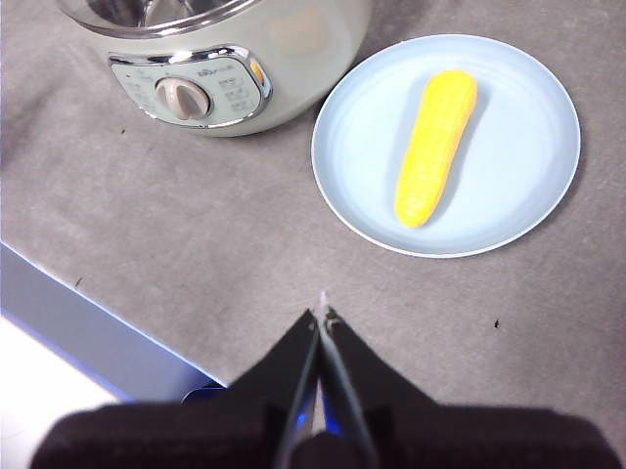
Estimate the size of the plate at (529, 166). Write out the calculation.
Physical span ≈ 20.3 cm
Opposite edges: (311, 146), (580, 146)
Apparent span = 580 - 311 = 269 px
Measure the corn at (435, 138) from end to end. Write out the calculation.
Physical span ≈ 13.1 cm
Opposite edges: (406, 226), (458, 71)
Apparent span = √((458 - 406)² + (226 - 71)²) = 163 px
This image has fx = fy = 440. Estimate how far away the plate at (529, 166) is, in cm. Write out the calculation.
Distance = focal length × physical span / apparent span = 440 × 20.3 / 269 = 33.2 cm
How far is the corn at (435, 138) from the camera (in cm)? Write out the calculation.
Distance = focal length × physical span / apparent span = 440 × 13.1 / 163 = 35.4 cm
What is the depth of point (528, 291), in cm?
31.4
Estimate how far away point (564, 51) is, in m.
0.38
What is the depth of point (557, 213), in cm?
33.1
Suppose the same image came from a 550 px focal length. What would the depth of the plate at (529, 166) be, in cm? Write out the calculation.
Distance = focal length × physical span / apparent span = 550 × 20.3 / 269 = 41.5 cm
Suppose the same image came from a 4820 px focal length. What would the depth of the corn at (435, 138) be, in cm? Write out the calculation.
Distance = focal length × physical span / apparent span = 4820 × 13.1 / 163 = 387.4 cm
